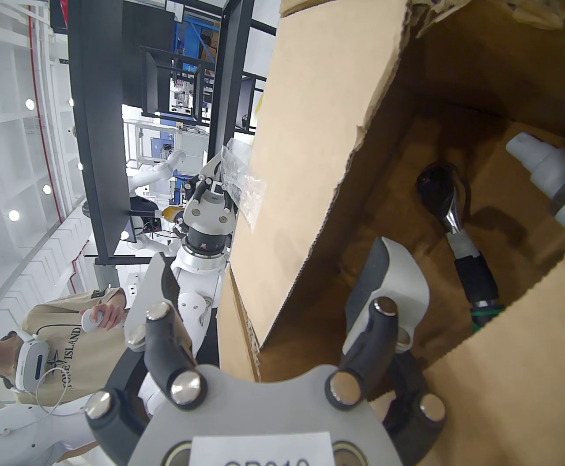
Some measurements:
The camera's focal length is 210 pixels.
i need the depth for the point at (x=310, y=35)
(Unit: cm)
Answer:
The point at (x=310, y=35) sits about 9.6 centimeters away.
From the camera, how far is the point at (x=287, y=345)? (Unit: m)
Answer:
Estimated at 0.189 meters.
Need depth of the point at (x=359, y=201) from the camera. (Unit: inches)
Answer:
The point at (x=359, y=201) sits about 9.6 inches away.
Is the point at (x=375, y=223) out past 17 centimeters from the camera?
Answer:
yes
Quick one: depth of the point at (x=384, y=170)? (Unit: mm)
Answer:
Approximately 228 millimeters.
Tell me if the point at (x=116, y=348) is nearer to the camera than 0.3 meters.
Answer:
no
